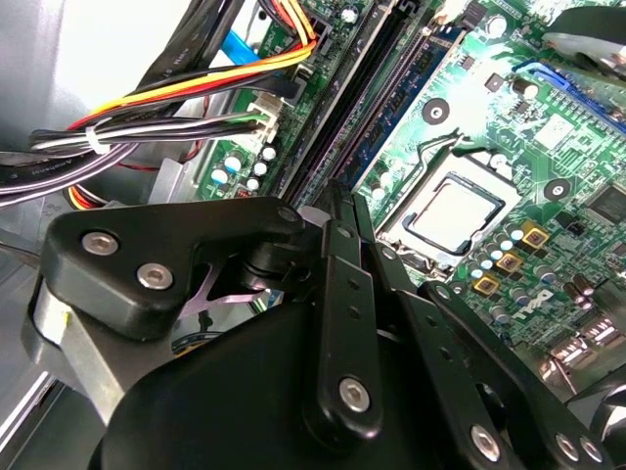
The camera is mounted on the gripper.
Prompt: From where this photo was taken, how far away is the green board at (469, 117) in m?
Response: 0.17 m

Prompt: From where this photo was taken, how far away is the spot at (437, 278) in m?
Response: 0.22 m

Prompt: From where this photo was taken, how far away is the spot at (233, 110) in m?
Response: 0.18 m

Prompt: From where this photo was taken, how far away is the spot at (591, 145) in m?
Response: 0.18 m

Prompt: From where this photo was taken, how far away is the spot at (313, 218) in m?
Response: 0.15 m

